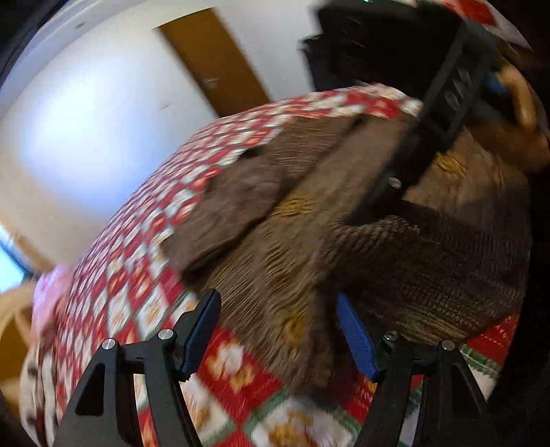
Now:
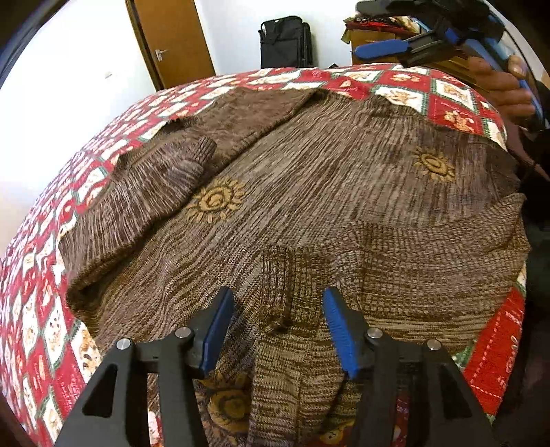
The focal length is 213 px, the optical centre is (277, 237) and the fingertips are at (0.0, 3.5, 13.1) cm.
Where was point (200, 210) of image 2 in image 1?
[282, 215]
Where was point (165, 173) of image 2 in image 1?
[250, 191]
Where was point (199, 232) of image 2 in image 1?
[283, 229]
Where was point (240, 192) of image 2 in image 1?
[309, 201]
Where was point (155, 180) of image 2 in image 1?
[243, 197]
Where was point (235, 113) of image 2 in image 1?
[297, 142]
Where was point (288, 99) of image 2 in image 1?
[338, 126]
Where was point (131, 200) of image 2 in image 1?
[226, 211]
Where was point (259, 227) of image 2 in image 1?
[323, 222]
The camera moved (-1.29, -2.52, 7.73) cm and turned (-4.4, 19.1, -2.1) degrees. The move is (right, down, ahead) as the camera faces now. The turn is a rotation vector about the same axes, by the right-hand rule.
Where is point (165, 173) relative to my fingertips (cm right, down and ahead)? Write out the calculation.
Match in image 1: (250, 191)
Lens distortion: too large to triangulate
Estimated depth ≈ 19.0 cm
Right of the camera ≈ -11.6 cm
Down from the camera ≈ -6.6 cm
From the fingertips = (right, down, depth) - fingertips = (-11.6, -6.6, 19.0) - (0.0, 3.5, 13.1) = (-11.6, -10.1, 5.9) cm
Between the fingers? no
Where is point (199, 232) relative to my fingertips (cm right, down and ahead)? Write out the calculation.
Match in image 1: (283, 229)
Lens distortion: small
With the camera's turn undone = (283, 229) rotated by (4.4, -19.1, 2.1) degrees = (210, 210)
Shift in y = 210 - 232 = -22 px
Pixels from centre = 210 - 237 = -27 px
Depth = (focal length · move down - pixels from centre · move ahead) / shift = (213 · (-2.52) - (-27) · 7.73) / (-22) = (-536.76 - (-208.71)) / (-22) = -328.05 / (-22) = 14.9 cm
Right of the camera ≈ -5.7 cm
Down from the camera ≈ -0.3 cm
From the fingertips = (right, down, depth) - fingertips = (-5.7, -0.3, 14.9) - (0.0, 3.5, 13.1) = (-5.7, -3.8, 1.8) cm
Between the fingers? no
